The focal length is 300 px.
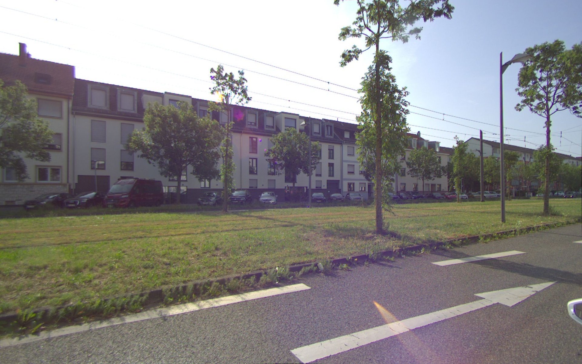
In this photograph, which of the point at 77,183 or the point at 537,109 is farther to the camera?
the point at 77,183

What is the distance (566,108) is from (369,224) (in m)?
14.2

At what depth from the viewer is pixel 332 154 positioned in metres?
49.7

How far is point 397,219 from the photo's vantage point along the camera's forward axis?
36.0 ft

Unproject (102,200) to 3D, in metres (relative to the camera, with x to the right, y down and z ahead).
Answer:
(-14.20, 1.20, 22.17)

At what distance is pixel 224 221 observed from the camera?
36.4 ft

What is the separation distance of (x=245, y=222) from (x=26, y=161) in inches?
1158

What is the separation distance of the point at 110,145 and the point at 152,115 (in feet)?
36.6

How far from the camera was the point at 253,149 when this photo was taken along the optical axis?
4167cm

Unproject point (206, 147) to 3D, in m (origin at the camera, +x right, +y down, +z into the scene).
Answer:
(-8.96, -3.58, 30.72)

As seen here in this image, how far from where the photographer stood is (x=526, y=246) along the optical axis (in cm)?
718

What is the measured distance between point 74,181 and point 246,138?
65.0 feet

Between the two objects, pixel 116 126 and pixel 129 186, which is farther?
pixel 116 126

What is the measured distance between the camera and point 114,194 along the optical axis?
876 inches

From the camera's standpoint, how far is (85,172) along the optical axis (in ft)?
101

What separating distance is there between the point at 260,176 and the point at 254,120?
767 centimetres

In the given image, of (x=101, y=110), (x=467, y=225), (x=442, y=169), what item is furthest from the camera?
(x=442, y=169)

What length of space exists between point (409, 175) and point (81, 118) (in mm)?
55236

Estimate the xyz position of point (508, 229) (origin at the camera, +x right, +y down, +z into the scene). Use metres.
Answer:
(6.88, 1.39, 9.54)

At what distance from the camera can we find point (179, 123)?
25.7 metres

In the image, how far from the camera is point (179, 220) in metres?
11.6

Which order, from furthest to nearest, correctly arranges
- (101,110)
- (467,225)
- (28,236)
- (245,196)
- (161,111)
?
(101,110) > (245,196) > (161,111) > (467,225) > (28,236)

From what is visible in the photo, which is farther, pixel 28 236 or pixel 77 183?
pixel 77 183
